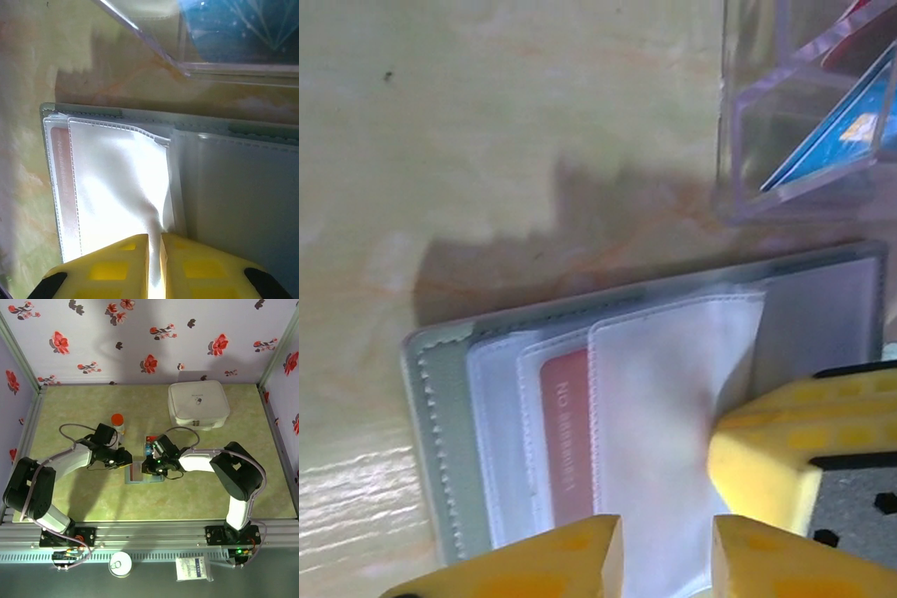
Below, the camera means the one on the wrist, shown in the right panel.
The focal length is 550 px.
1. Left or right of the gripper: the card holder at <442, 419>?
left
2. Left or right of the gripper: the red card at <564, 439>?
left
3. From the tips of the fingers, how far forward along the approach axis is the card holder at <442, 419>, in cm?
2.3
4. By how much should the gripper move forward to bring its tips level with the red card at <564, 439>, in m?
0.030
